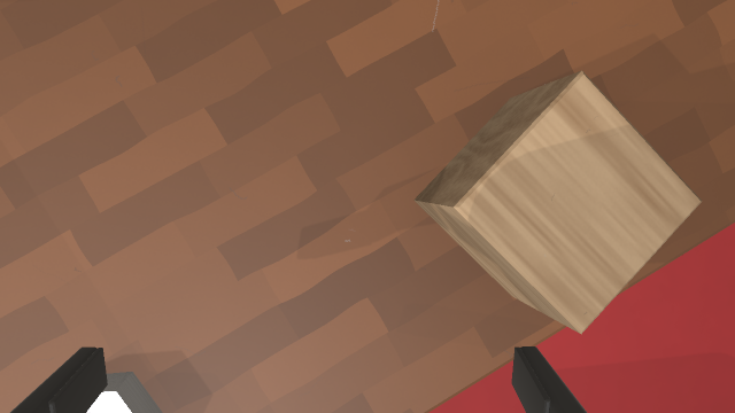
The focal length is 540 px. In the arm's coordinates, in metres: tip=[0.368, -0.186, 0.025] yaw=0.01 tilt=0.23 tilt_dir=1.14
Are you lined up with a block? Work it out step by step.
Block: pixel (559, 200)
Where the gripper would land: (307, 307)
Gap right in the image ≈ 0.065 m
Gap up in the image ≈ 0.039 m
Image right, in the arm's axes = (cos(yaw), sin(yaw)) = (cos(0.01), sin(0.01)) = (1.000, 0.010)
Image up, in the arm's axes = (-sin(yaw), cos(yaw)) = (-0.010, 1.000)
Move = gap right * image right + gap up * image up = 0.065 * (1.000, 0.010) + 0.039 * (-0.010, 1.000) = (0.065, 0.040) m
Goal = tip + move = (0.368, -0.186) + (0.065, 0.040) = (0.433, -0.146) m
Distance to move = sqrt(0.065^2 + 0.040^2) = 0.076 m
Lined up (within 0.02 m)? 0.076 >= 0.02, so no
